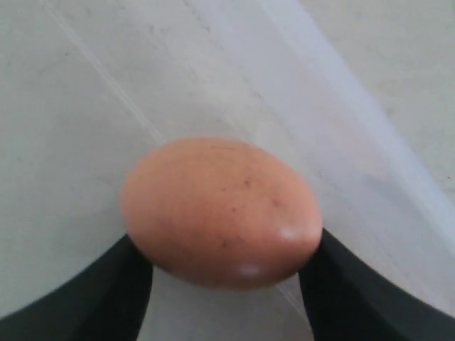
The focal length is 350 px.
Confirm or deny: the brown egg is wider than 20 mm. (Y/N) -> Y
